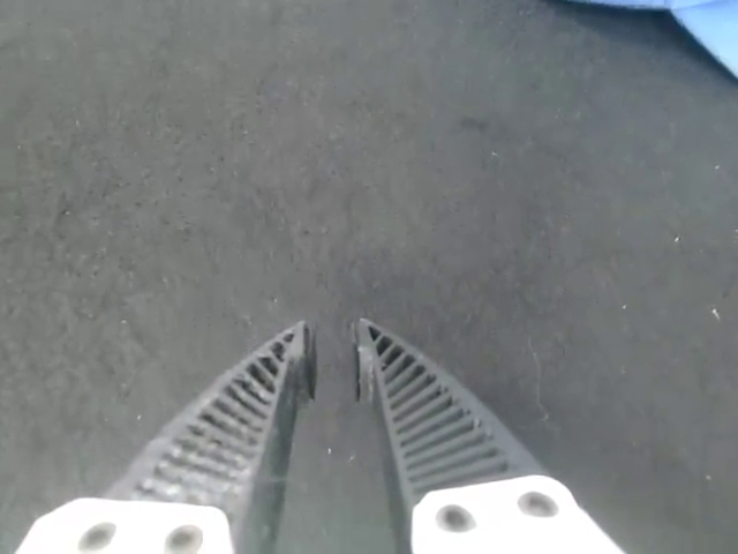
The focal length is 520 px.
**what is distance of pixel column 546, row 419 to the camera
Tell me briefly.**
Estimated at 6 inches.

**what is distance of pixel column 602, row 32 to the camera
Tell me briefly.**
Estimated at 8 inches.

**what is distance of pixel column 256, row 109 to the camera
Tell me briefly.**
Estimated at 7 inches.

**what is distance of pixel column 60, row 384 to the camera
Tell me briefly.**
Estimated at 6 inches.

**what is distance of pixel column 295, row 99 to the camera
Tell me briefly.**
Estimated at 7 inches.

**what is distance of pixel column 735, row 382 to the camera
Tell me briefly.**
Estimated at 6 inches.

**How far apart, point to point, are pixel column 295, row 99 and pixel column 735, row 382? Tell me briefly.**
Around 7 inches, point to point.

